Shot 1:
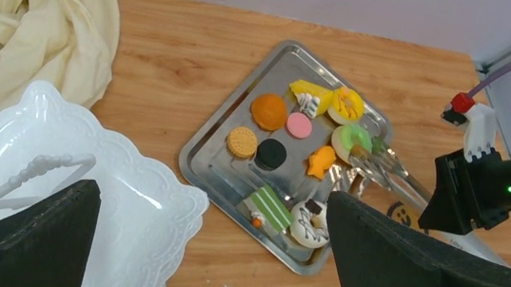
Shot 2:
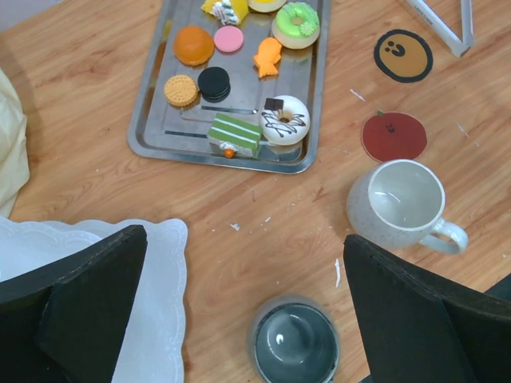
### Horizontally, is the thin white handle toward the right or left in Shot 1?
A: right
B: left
B: left

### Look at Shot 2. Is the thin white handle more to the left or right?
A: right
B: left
A: right

